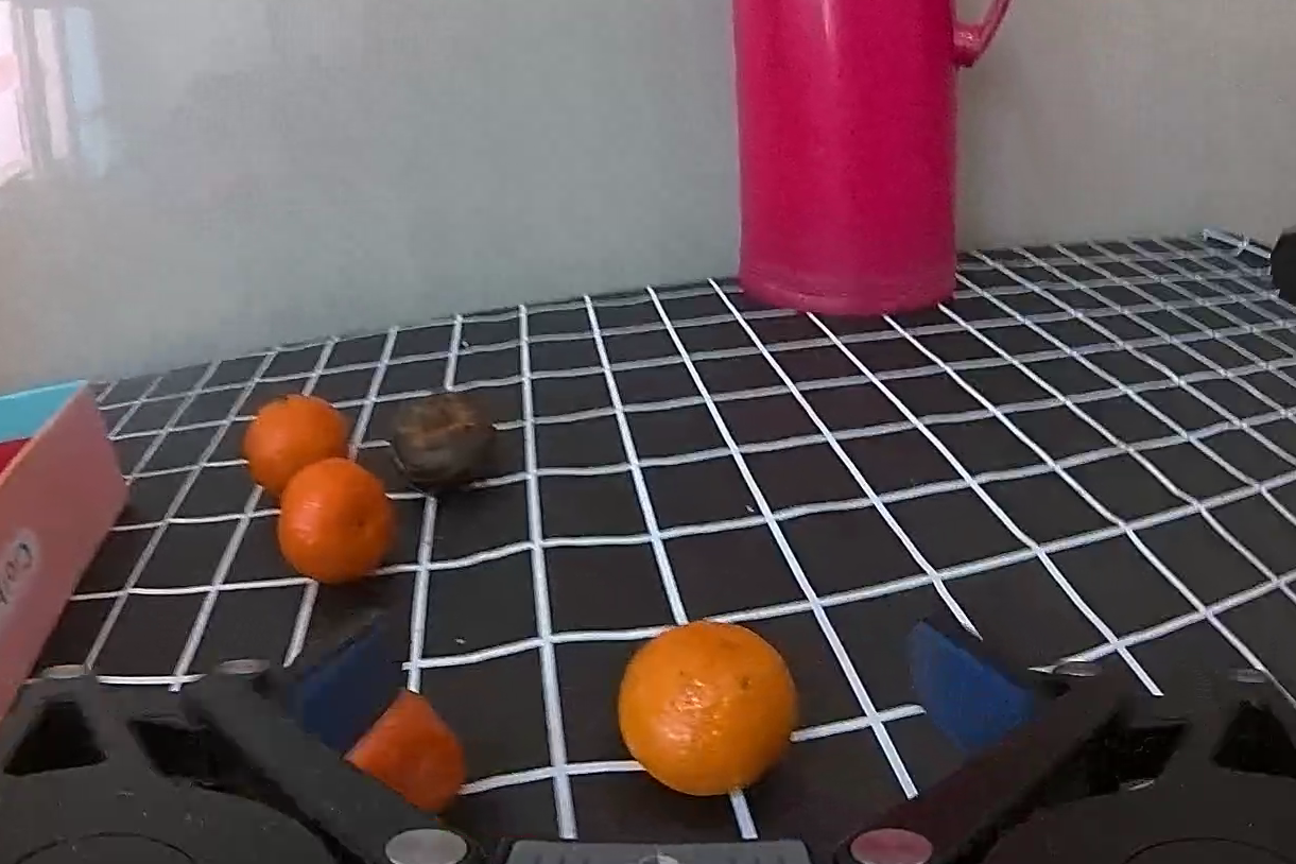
- Which has the larger distance to the camera, the red-lined box or the black tablecloth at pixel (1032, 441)?
A: the black tablecloth
B: the red-lined box
- A: the black tablecloth
- What's the actual width across the dark brown fruit?
A: 0.9 cm
B: 4.0 cm
C: 1.9 cm
- B: 4.0 cm
- which one is more distant the dark brown fruit or the largest mandarin
A: the dark brown fruit
B: the largest mandarin
- A: the dark brown fruit
